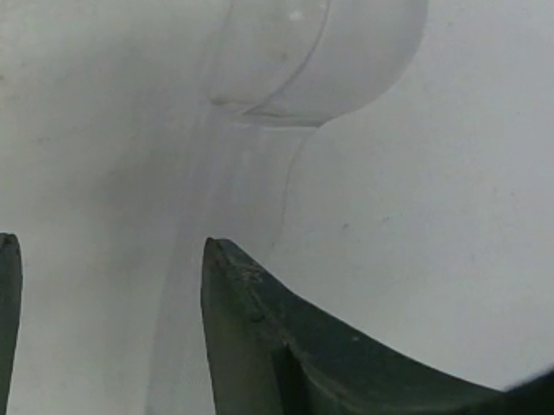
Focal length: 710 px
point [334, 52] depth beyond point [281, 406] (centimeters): 14
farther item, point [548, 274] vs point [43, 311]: point [548, 274]
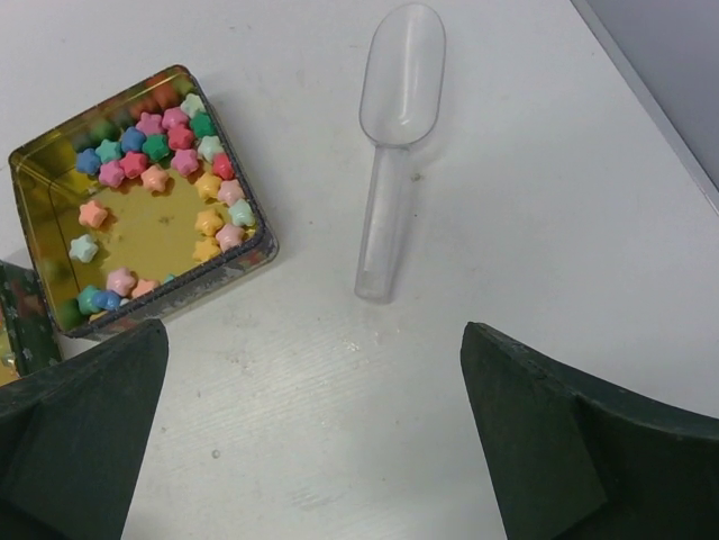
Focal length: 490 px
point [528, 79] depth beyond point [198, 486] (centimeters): 6
